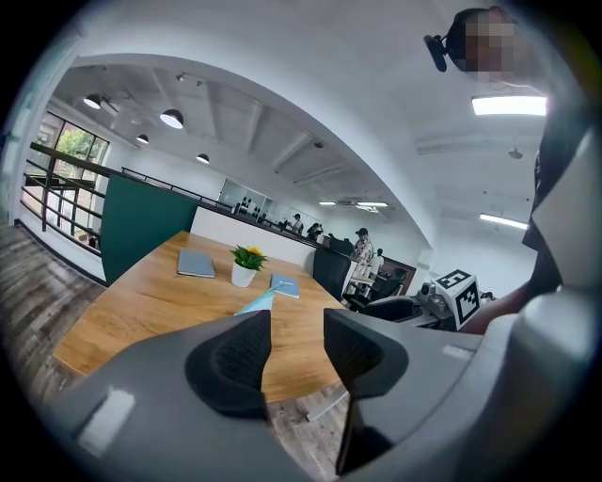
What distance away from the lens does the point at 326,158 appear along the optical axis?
12.121 feet

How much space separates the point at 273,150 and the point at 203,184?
2.82 m

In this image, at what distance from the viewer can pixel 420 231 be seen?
2.58m

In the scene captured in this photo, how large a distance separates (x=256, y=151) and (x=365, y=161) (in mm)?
4651

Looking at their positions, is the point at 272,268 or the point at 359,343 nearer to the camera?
the point at 359,343

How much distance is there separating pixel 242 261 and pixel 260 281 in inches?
7.87

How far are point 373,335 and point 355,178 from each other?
459.3cm

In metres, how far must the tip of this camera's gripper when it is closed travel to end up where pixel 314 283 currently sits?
0.90

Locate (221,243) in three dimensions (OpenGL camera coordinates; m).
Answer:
(-0.580, -0.033, -0.967)

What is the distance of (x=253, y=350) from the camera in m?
0.07

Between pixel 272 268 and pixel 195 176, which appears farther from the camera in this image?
pixel 195 176

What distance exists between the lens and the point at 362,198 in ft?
15.50

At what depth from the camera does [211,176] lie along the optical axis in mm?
4498

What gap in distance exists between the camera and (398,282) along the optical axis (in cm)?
165.0

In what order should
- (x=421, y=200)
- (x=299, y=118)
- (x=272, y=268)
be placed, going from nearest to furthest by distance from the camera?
(x=272, y=268), (x=299, y=118), (x=421, y=200)

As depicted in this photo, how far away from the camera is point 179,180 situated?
3920 mm

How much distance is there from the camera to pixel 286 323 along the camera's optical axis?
45.1 centimetres

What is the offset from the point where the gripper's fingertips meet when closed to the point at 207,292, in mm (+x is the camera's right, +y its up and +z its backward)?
(-330, -132, -314)

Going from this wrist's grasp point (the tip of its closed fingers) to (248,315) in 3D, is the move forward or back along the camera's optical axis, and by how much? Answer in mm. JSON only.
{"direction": "back", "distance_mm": 26}

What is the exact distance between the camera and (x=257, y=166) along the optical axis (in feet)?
16.71

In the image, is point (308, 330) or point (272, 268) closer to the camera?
point (308, 330)

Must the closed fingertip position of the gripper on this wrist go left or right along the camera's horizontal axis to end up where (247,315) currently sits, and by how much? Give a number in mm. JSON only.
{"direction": "left", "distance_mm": 42}

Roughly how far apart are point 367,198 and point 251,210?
4499 millimetres

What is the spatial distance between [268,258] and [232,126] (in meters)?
4.64

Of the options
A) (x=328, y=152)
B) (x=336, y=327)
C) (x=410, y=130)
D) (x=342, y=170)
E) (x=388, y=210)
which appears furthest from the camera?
(x=388, y=210)

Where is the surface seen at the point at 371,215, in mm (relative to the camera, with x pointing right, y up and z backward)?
(2664, 899, -5017)

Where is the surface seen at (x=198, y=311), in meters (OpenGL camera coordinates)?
(-0.290, -0.205, -0.326)
